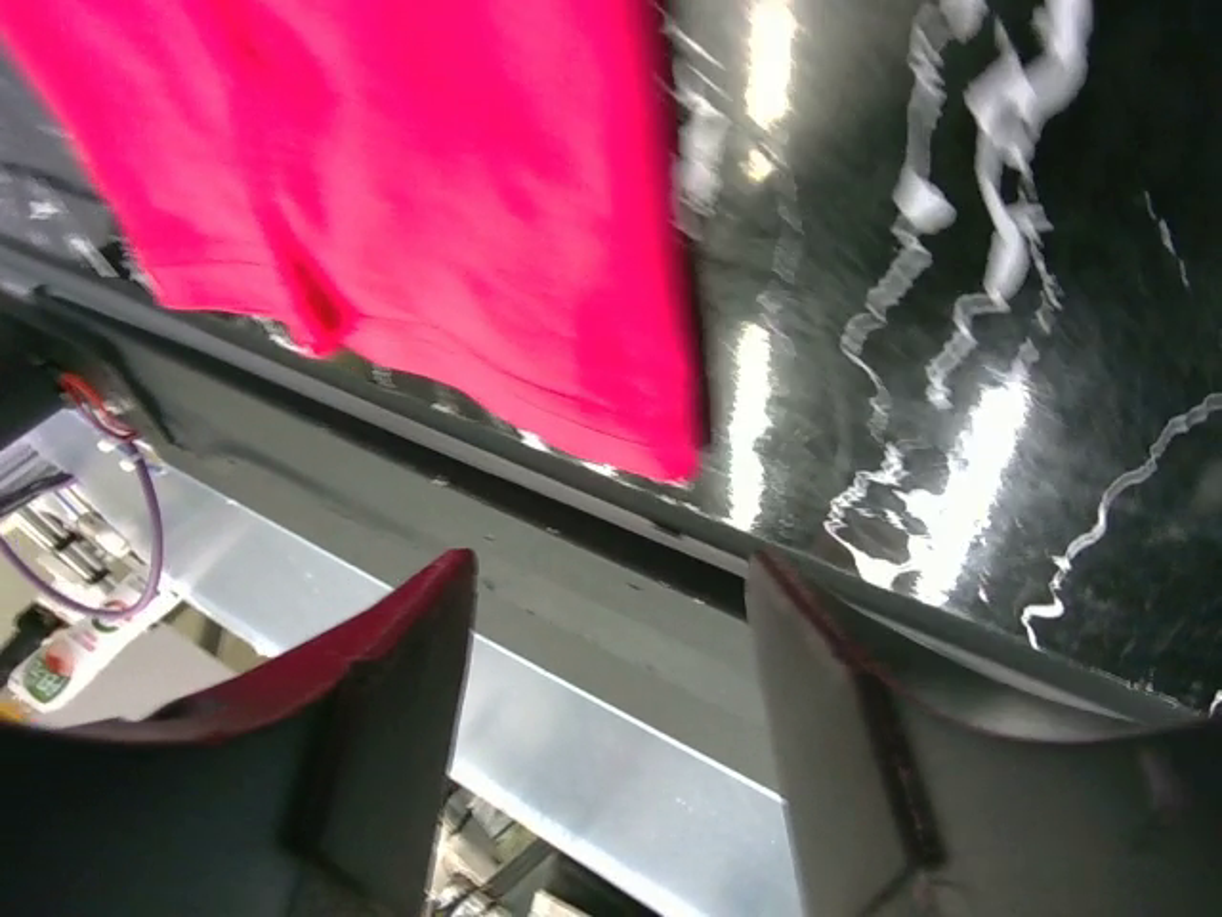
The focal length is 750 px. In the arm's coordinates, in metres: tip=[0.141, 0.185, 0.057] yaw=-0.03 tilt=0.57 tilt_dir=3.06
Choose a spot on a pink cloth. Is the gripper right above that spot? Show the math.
Pink cloth: pixel (426, 186)
Spot straight below the gripper: (721, 417)
Gap right in the picture ≈ -0.067 m
Gap up in the picture ≈ 0.046 m
Picture right, in the arm's axes = (cos(yaw), sin(yaw)) = (cos(-0.03), sin(-0.03)) = (1.000, -0.030)
Picture up, in the arm's axes = (-sin(yaw), cos(yaw)) = (0.030, 1.000)
Move = gap right · picture right + gap up · picture up = -0.067 · (1.000, -0.030) + 0.046 · (0.030, 1.000) = (-0.066, 0.048) m
Target = tip + move = (0.141, 0.185) + (-0.066, 0.048) = (0.075, 0.233) m
Length of the move = √((-0.066)² + 0.048²) = 0.082 m
Lined up (within 0.02 m)? 0.082 ≥ 0.02, so no
